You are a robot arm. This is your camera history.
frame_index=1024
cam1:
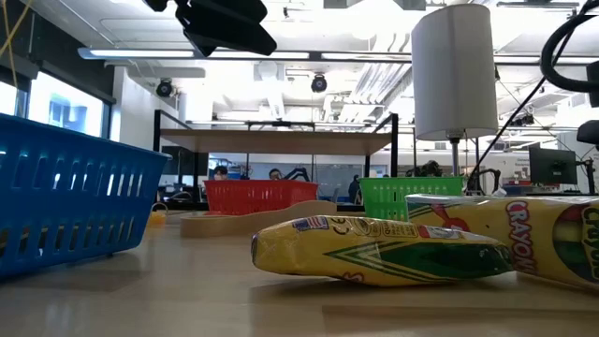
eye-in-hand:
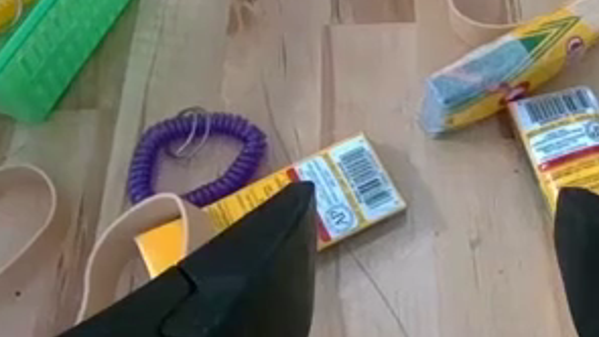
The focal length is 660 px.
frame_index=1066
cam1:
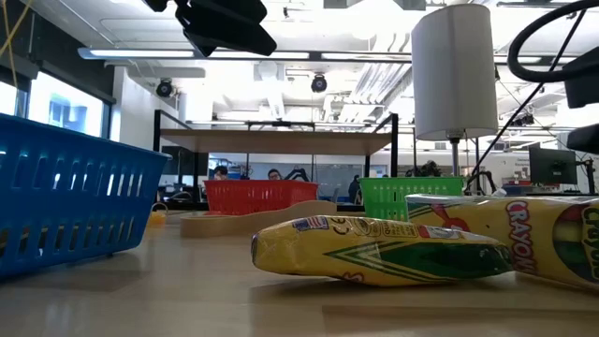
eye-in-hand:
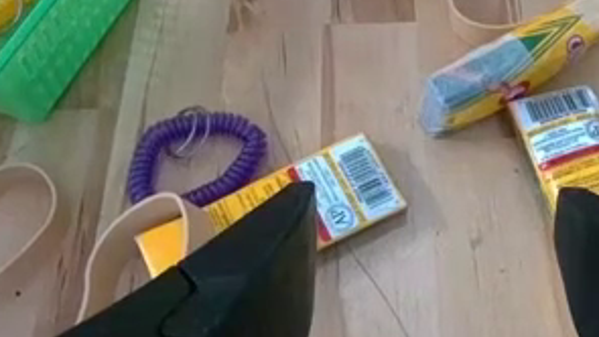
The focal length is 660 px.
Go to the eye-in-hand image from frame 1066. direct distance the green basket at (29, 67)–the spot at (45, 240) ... 6.8 centimetres
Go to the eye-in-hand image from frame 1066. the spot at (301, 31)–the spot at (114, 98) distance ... 8.9 centimetres
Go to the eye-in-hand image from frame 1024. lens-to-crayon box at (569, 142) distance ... 24.3 centimetres
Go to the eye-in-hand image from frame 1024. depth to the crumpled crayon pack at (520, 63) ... 24.7 centimetres
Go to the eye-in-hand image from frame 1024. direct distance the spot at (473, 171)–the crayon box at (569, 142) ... 4.0 centimetres
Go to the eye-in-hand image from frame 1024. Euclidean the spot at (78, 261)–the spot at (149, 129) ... 5.9 centimetres
